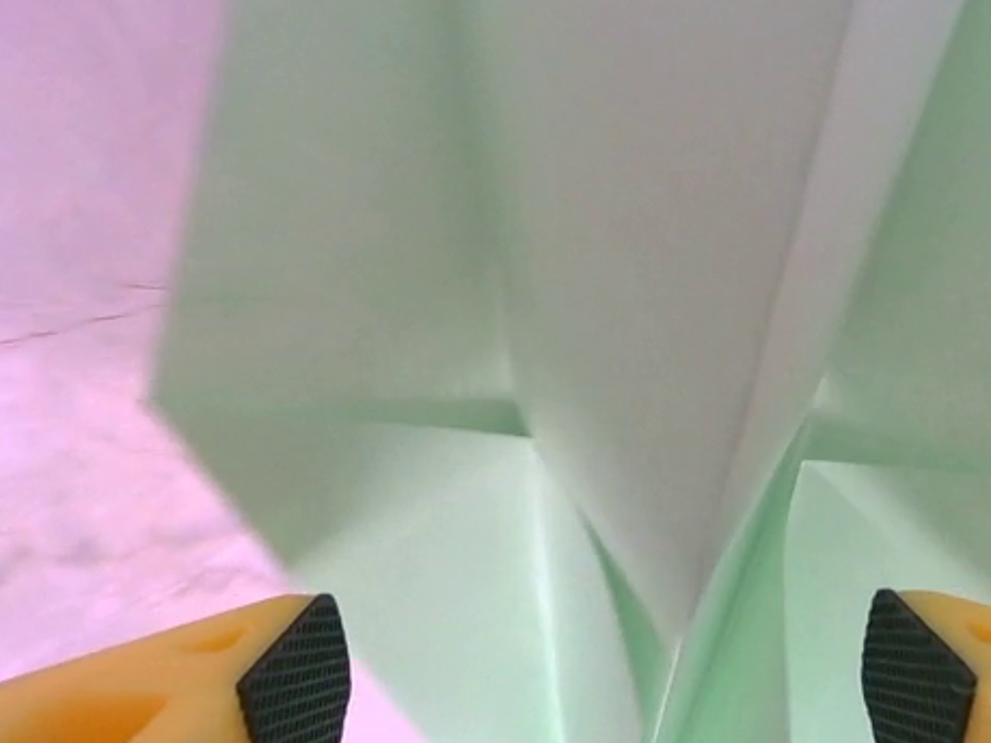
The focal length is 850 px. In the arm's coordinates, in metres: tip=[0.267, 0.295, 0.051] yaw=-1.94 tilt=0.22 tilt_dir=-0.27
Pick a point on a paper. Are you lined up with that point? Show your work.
Paper: pixel (732, 225)
Spot straight below the gripper: (607, 477)
Offset right in the image: about 0.019 m
Offset up in the image: about 0.040 m
Image right, in the arm's axes = (cos(yaw), sin(yaw)) = (cos(-1.94), sin(-1.94)) = (-0.361, -0.933)
Image up, in the arm's axes = (-sin(yaw), cos(yaw)) = (0.933, -0.361)
Move = offset right * image right + offset up * image up = 0.019 * (-0.361, -0.933) + 0.040 * (0.933, -0.361) = (0.030, -0.032) m
Target = tip + move = (0.267, 0.295) + (0.030, -0.032) = (0.297, 0.263) m
Distance to move = sqrt(0.030^2 + (-0.032)^2) = 0.044 m
Lined up (within 0.02 m)? 0.044 >= 0.02, so no
